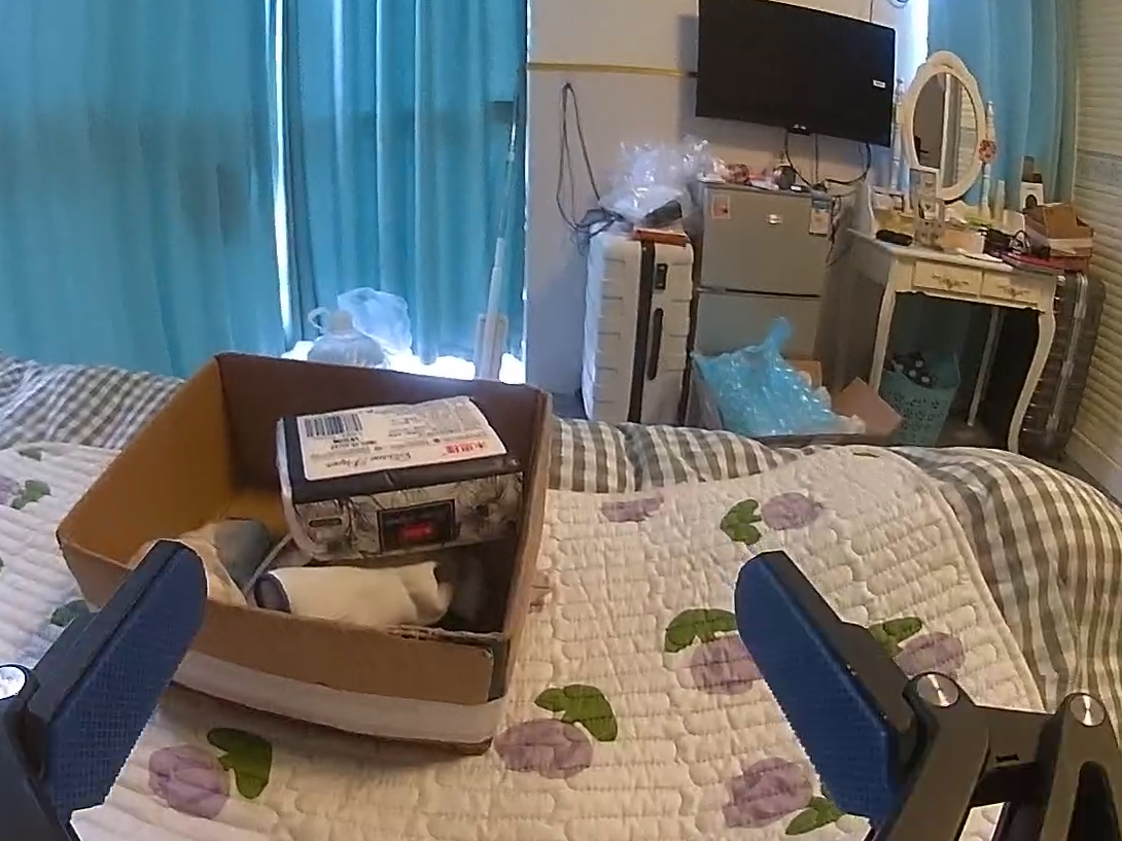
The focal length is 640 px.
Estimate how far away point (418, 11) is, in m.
1.94
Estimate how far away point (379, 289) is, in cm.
228.5
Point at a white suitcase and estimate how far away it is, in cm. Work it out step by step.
Position in the image: (638, 293)
Edge pixels: (586, 324), (690, 330)
Apparent span = sqrt((690 - 586)**2 + (330 - 324)**2) = 104 px
Actual span ~ 30.0 cm
Distance from the camera = focal length * actual span / apparent span = 640 * 30.0 / 104 = 184.6 cm
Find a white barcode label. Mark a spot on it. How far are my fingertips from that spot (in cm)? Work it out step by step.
Where the fingertips would meet: at (479, 539), depth ~ 12.9 cm
White barcode label: at (352, 443), depth ~ 30.9 cm
Forward = object depth - fingertip depth = 30.9 - 12.9 = 18.0 cm
Right of the fingertips ~ -6.1 cm
Down from the fingertips ~ 0.2 cm
Distance = sqrt(forward**2 + right**2 + down**2) = sqrt(18.0**2 + (-6.1)**2 + 0.2**2) = 19.0 cm
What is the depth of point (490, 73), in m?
2.02
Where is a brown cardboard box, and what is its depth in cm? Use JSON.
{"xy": [204, 461], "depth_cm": 38.2}
